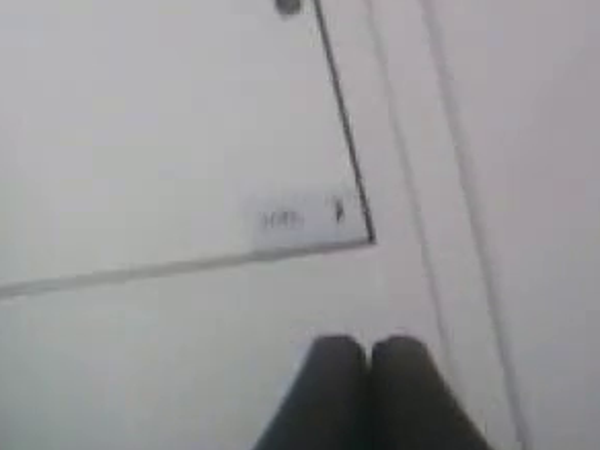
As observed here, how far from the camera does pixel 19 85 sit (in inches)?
45.01

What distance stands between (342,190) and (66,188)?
1.057 ft

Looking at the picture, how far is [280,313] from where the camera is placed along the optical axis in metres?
1.14

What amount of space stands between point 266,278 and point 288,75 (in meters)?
0.23

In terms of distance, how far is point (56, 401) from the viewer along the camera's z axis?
125.7 cm

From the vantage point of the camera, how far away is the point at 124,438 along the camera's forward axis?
124.6 cm

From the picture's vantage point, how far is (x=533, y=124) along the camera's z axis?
994 millimetres

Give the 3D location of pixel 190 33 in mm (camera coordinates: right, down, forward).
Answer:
(-117, -203, 1070)

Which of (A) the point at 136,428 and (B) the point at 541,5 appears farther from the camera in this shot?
(A) the point at 136,428

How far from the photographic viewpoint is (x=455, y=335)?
1.08 metres

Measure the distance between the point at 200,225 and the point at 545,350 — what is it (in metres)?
0.40

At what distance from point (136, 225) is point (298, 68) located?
0.27 metres

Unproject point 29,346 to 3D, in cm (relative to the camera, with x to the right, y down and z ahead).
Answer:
(-31.9, 14.1, 124.2)

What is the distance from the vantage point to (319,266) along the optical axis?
1104 mm

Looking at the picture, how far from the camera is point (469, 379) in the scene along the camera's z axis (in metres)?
1.09

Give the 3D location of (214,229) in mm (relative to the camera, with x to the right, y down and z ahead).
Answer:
(-94, 4, 1130)

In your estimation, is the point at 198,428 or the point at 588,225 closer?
the point at 588,225

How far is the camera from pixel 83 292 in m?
1.20

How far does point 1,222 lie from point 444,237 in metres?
0.52

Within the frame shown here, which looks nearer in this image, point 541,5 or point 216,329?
point 541,5

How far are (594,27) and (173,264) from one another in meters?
0.52
